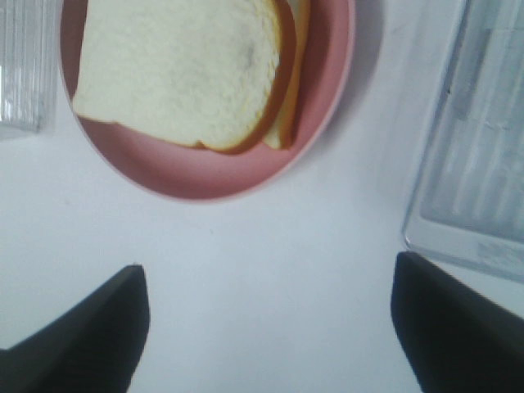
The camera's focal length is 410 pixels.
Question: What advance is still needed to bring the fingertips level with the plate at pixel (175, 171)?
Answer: 17.7 cm

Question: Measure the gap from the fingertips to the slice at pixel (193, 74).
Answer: 14.8 cm

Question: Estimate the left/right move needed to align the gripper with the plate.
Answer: 5.8 cm left

